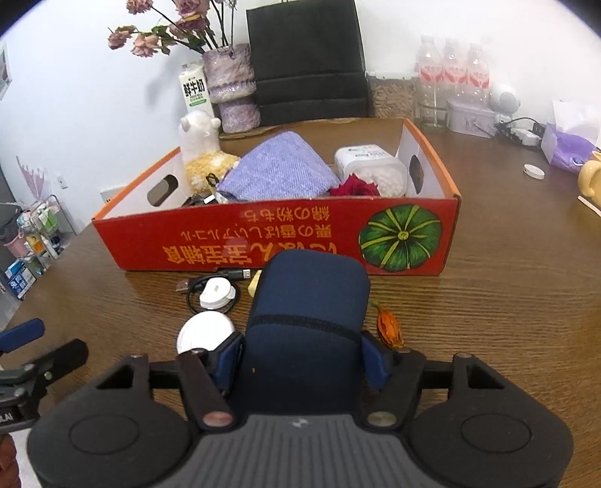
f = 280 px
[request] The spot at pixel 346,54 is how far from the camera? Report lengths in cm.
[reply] 45.2 cm
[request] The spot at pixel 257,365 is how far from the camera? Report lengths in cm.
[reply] 12.0 cm
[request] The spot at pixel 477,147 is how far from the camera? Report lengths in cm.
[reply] 41.1 cm
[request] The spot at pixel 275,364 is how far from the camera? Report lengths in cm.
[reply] 11.9 cm
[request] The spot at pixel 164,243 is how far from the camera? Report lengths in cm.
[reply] 22.5 cm
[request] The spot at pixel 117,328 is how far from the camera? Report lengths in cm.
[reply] 21.3 cm
